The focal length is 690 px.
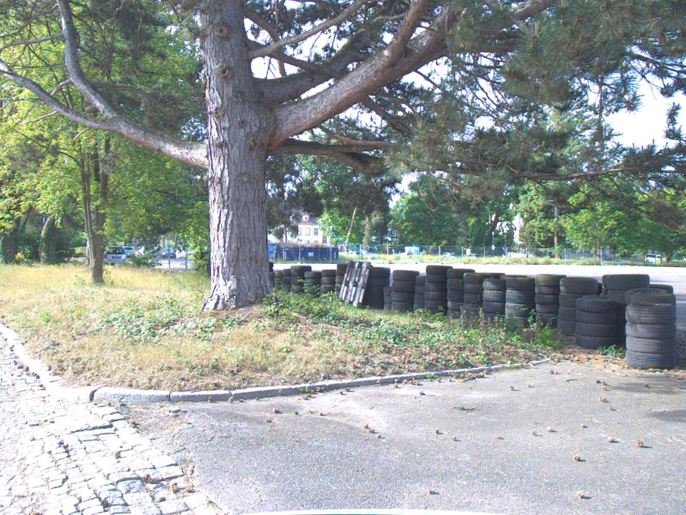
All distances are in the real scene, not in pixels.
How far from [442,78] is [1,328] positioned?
1034cm

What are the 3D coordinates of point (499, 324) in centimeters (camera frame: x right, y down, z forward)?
(270, 110, 1194)

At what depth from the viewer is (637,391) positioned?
25.1ft

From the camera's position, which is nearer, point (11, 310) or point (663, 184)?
point (663, 184)

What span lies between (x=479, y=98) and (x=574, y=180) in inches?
239

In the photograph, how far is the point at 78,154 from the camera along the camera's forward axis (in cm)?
2110

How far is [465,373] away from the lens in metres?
8.46

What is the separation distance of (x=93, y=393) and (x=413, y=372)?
11.7 feet

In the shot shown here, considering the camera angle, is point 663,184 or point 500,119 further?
point 500,119

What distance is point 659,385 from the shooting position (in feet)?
26.2

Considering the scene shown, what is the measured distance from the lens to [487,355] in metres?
9.10

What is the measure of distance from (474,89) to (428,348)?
138 inches

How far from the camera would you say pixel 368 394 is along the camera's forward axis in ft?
24.2

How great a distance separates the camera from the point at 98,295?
17.3 meters

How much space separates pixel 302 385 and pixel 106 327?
5.01 m

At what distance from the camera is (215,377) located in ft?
24.3

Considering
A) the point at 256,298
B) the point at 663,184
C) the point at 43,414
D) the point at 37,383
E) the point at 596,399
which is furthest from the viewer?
the point at 663,184

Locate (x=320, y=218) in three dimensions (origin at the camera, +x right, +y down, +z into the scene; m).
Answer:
(-0.59, -1.01, 18.60)

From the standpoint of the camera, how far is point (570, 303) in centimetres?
1254

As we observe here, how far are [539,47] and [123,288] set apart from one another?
1780cm

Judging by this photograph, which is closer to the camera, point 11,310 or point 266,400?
point 266,400

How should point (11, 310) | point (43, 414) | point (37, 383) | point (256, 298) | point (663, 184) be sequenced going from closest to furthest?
point (43, 414), point (37, 383), point (256, 298), point (663, 184), point (11, 310)

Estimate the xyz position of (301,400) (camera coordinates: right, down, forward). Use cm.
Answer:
(-43, 140, 716)
